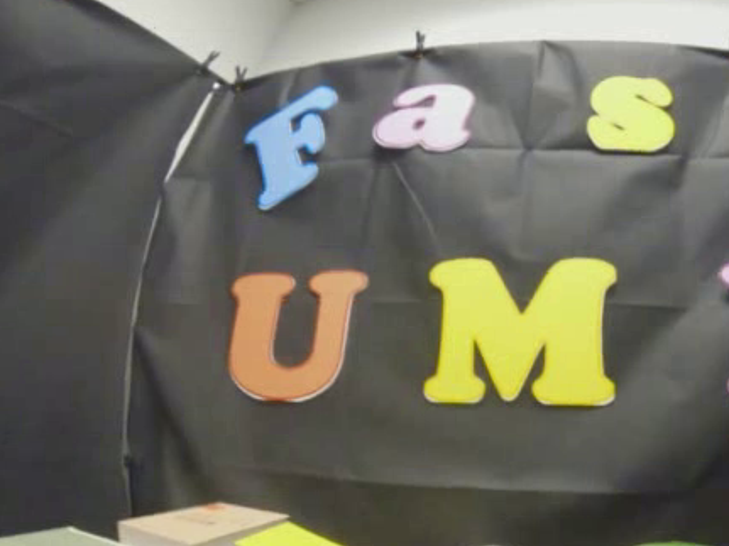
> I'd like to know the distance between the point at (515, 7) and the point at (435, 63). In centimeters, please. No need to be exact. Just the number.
33
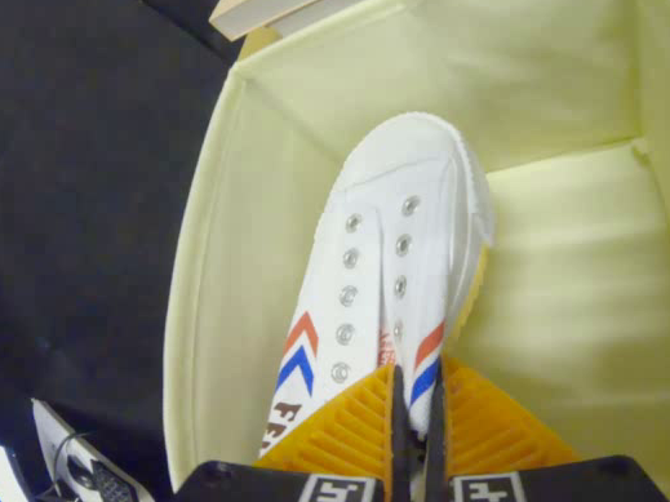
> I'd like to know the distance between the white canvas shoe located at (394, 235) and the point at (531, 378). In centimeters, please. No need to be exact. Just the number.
14
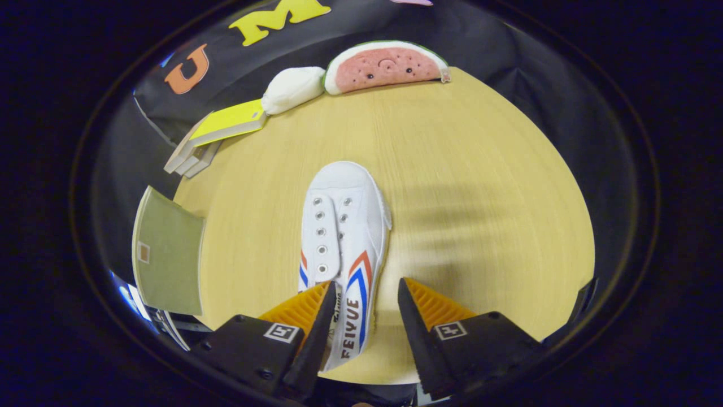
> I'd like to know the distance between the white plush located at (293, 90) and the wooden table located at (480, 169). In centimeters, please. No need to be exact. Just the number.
45
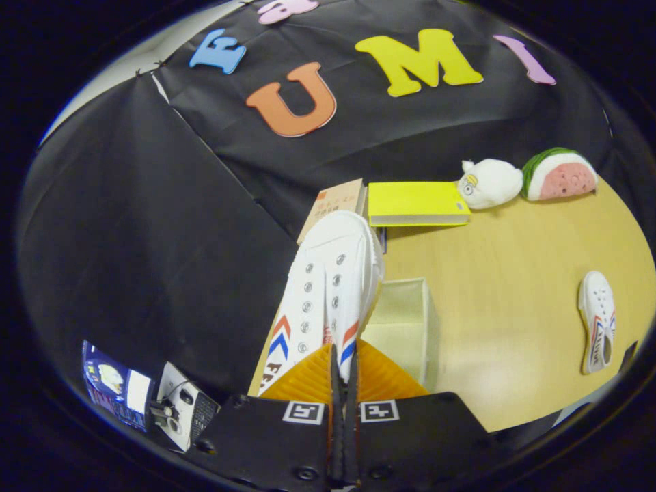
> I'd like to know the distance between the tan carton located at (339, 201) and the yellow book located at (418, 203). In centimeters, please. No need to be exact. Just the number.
23
